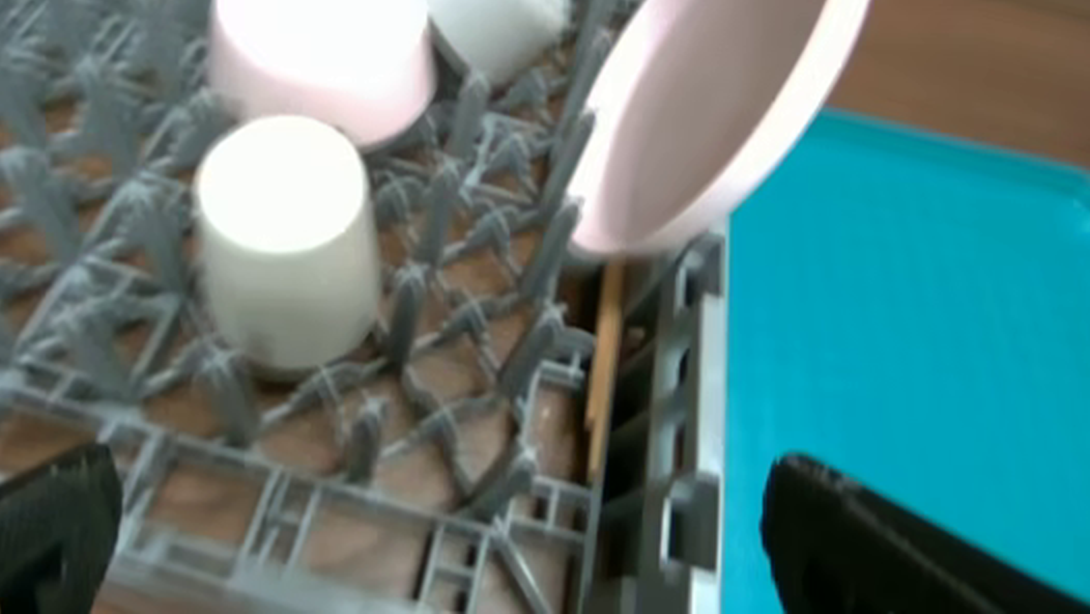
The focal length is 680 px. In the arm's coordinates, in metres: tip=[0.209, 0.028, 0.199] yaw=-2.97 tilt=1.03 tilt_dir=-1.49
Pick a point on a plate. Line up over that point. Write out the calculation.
Plate: pixel (715, 75)
Spot straight below the gripper: (364, 602)
Error right in the picture ≈ 0.145 m
Error up in the picture ≈ 0.218 m
Picture right, in the arm's axes = (cos(yaw), sin(yaw)) = (cos(-2.97), sin(-2.97)) = (-0.985, -0.171)
Picture up, in the arm's axes = (-sin(yaw), cos(yaw)) = (0.171, -0.985)
Move = error right × picture right + error up × picture up = 0.145 × (-0.985, -0.171) + 0.218 × (0.171, -0.985) = (-0.106, -0.240) m
New position = tip + move = (0.209, 0.028) + (-0.106, -0.240) = (0.103, -0.212) m
Length of the move = √((-0.106)² + (-0.240)²) = 0.262 m
Lined up before the move (within 0.02 m)? 0.262 ≥ 0.02, so no
